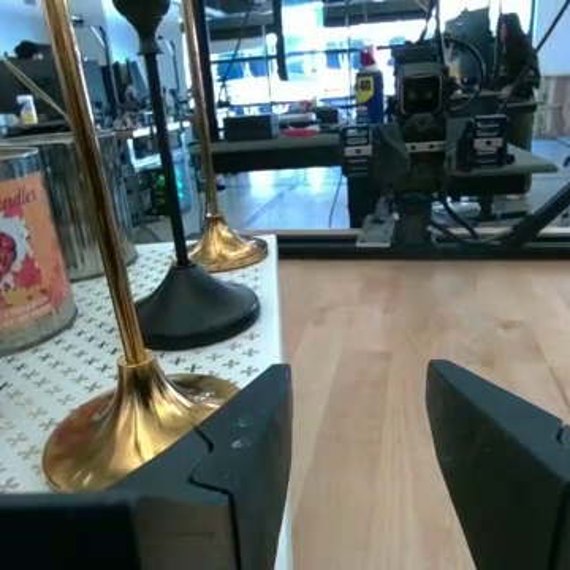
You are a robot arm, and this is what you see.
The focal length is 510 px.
[request] Estimate the vertical offset, in the gripper frame, from the end-effector axis to the brass stemmed holder at x=136, y=418. Report lengths in cm. Reply in plain English.
[reply] Go 3.1cm down.
[request] Could you work out how far sideways the hand needs to shift to line up with the brass stemmed holder at x=136, y=418 in cm? Reply in plain English.
[reply] 6.0cm to the left, roughly.
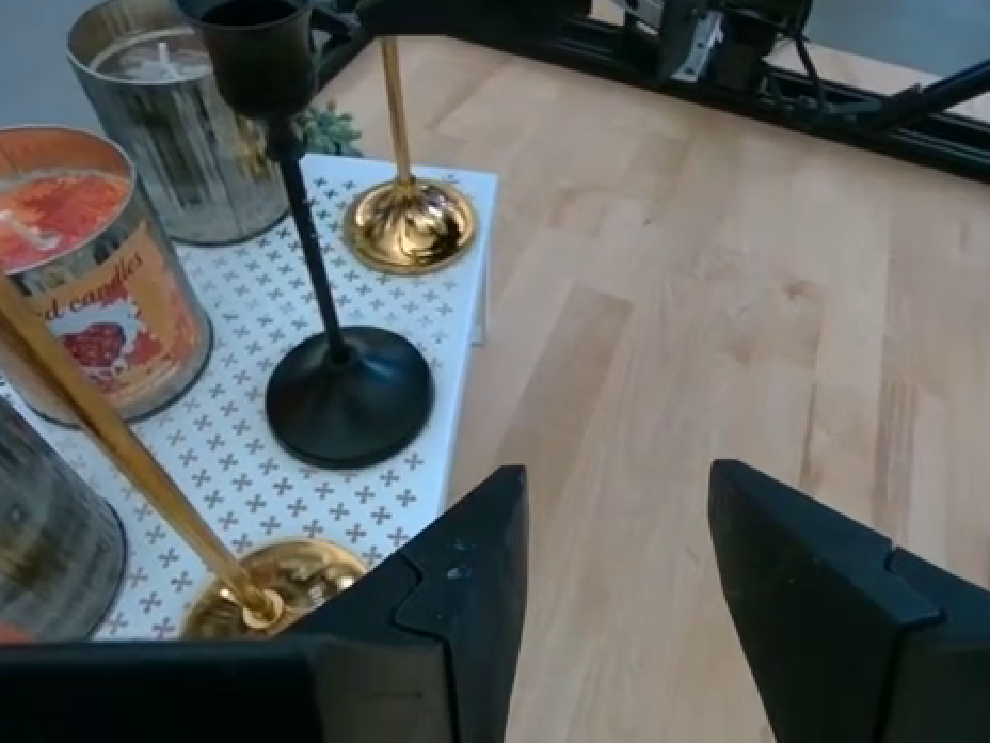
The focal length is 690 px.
[request] Estimate the vertical offset, in the gripper frame, from the end-effector axis to the brass stemmed holder at x=257, y=590. Report lengths in cm. Reply in plain English.
[reply] Go 7.5cm down.
[request] Could you work out how far sideways the hand needs to shift to line up with the black stemmed holder at x=353, y=387 in cm? Reply in plain English.
[reply] 8.7cm to the left, roughly.
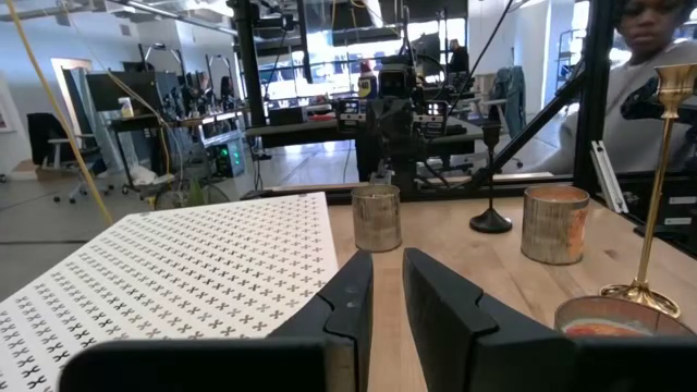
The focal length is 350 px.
[request] Estimate the vertical offset, in the gripper frame, from the end-effector axis to the brass stemmed holder at x=676, y=75. Report lengths in cm. Reply in plain English.
[reply] Go 5.3cm up.
[request] Could you work out how far sideways the hand needs to shift to line up with the brass stemmed holder at x=676, y=75 in cm? Reply in plain English.
[reply] 26.3cm to the right, roughly.
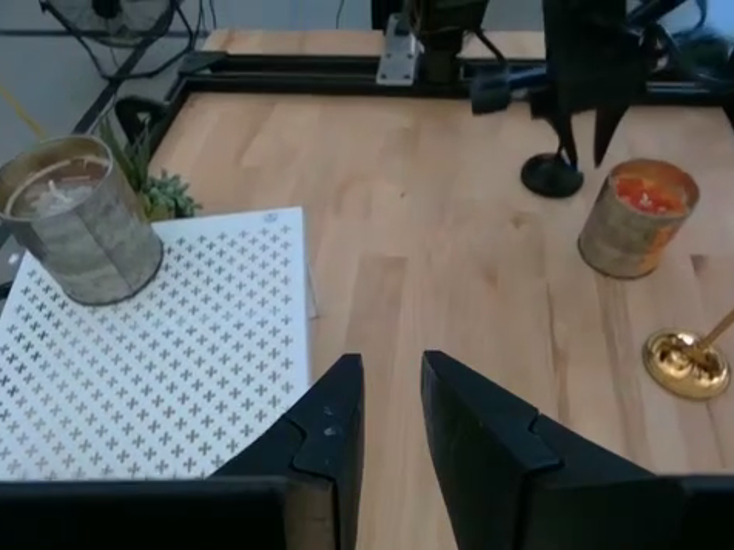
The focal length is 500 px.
[request] Could you work out how far sideways the hand needs to shift to line up with the brass stemmed holder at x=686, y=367 in cm? Reply in plain English.
[reply] 28.4cm to the right, roughly.
